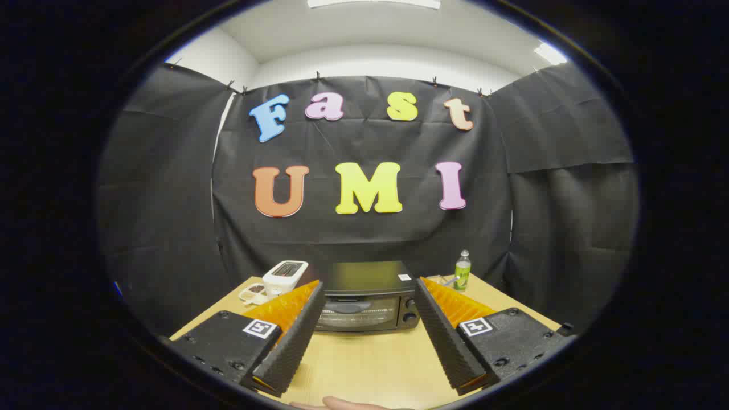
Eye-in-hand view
**How far is the spot at 401,82 from where the picture was taken?**
Approximately 97.4 cm

**Measure the spot at 521,244 to the spot at 360,83, straight line.**
Approximately 152.6 cm

**Find the distance between the spot at 375,160 and the camera.**
Approximately 94.7 cm

**How far back from the lens is the spot at 214,265?**
Approximately 73.8 cm

**Who's closer to the camera, the spot at 521,244 or the spot at 390,92?**
The spot at 521,244

**Give me the depth of the spot at 360,83.**
Approximately 95.0 cm

**Distance from the spot at 401,82 to the spot at 375,160?**
Approximately 74.6 cm

